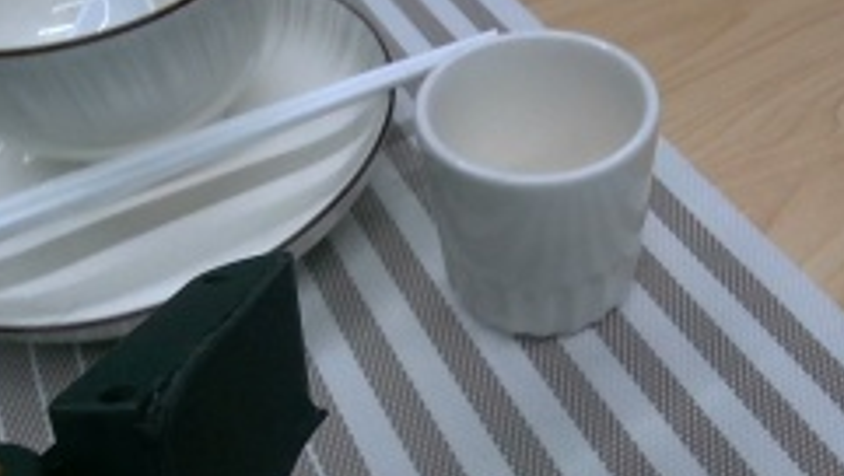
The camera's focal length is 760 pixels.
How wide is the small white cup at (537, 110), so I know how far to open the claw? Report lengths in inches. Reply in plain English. A grasp on the small white cup at (537, 110) requires a jaw opening of about 2.2 in.
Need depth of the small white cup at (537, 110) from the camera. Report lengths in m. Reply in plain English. From the lens, the small white cup at (537, 110) is about 0.228 m away.
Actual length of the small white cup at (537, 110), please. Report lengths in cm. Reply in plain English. From one end to the other, the small white cup at (537, 110) is roughly 8.6 cm.
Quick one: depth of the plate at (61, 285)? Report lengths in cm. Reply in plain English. The camera is separated from the plate at (61, 285) by 24.6 cm.
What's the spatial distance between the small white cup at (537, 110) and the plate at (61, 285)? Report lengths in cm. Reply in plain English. The Euclidean distance from the small white cup at (537, 110) to the plate at (61, 285) measures 16.5 cm.
